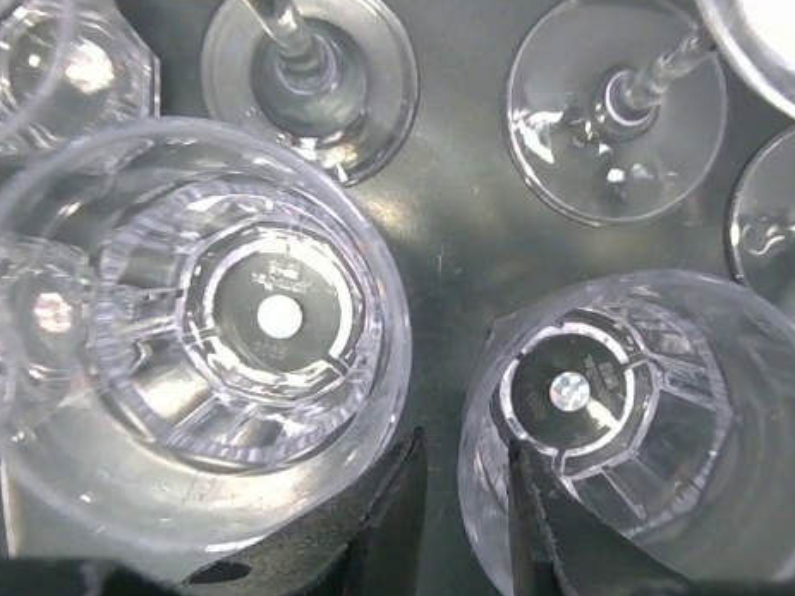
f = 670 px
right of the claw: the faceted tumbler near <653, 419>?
yes
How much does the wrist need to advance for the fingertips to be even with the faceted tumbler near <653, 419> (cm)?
5.1
